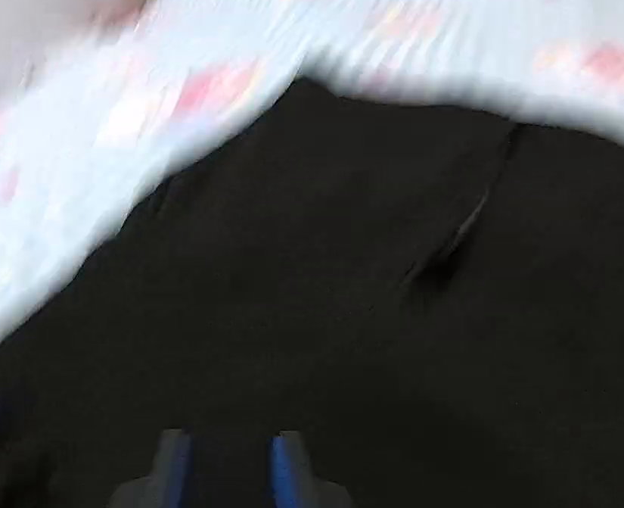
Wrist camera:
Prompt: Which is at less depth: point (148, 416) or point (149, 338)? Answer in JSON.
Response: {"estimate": "point (148, 416)"}

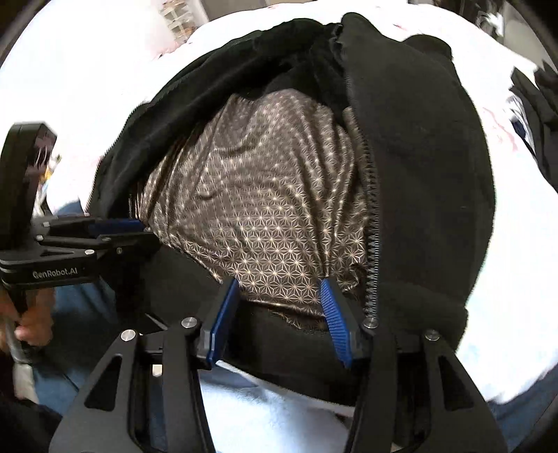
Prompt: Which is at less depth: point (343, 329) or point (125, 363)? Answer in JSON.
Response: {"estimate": "point (125, 363)"}

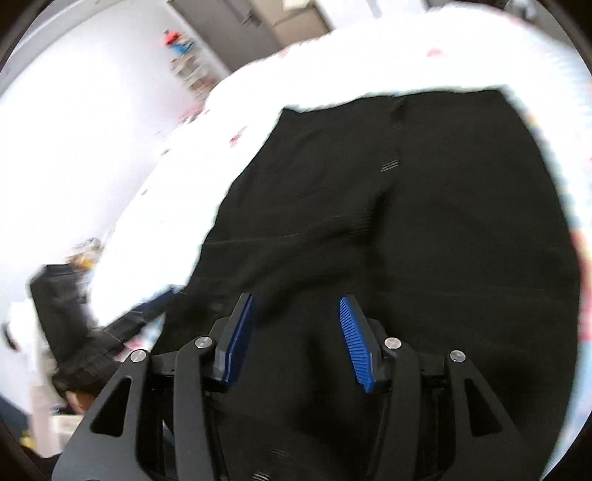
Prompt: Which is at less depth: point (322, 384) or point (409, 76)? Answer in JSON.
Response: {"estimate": "point (322, 384)"}

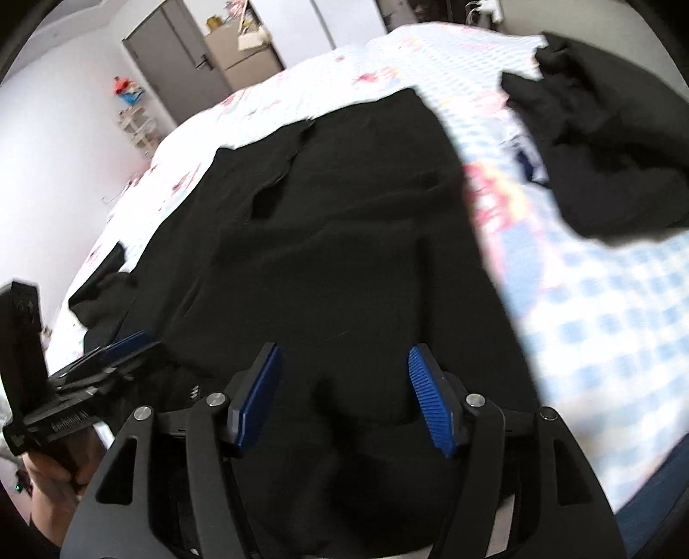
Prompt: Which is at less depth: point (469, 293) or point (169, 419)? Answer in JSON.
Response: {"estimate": "point (169, 419)"}

